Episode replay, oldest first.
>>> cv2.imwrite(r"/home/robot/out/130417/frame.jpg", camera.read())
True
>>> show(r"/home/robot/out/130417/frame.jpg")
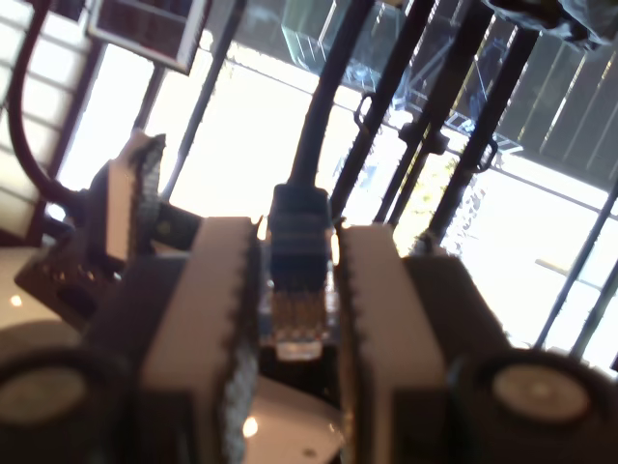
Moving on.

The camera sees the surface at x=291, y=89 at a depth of 3.06 m.
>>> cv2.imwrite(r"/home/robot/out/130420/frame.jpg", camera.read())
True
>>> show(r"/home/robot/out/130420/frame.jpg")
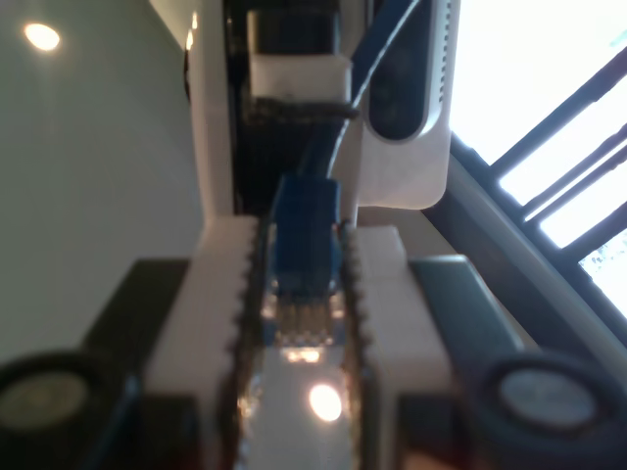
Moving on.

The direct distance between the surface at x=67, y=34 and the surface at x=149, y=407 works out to 2.80 m.
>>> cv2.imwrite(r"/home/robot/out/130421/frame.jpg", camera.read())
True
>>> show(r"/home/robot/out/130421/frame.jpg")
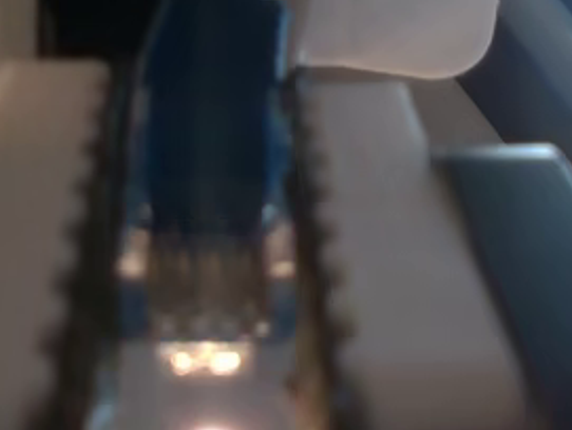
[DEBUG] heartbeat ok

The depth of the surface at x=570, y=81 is 2.60 m.
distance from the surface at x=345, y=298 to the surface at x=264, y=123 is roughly 0.04 m
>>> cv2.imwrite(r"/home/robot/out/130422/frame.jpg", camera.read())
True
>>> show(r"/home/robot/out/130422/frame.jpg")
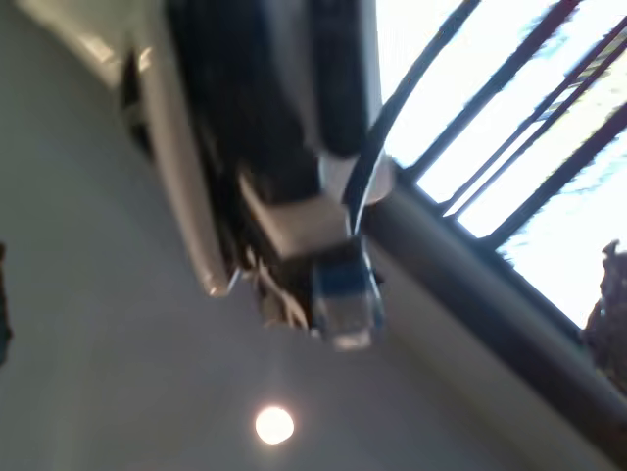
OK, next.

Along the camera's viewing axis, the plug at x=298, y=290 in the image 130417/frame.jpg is 0.10 m out.
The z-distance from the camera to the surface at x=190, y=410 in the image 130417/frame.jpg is 0.07 m.
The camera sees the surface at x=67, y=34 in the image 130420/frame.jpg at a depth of 2.53 m.
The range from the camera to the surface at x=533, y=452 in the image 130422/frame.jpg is 2.66 m.
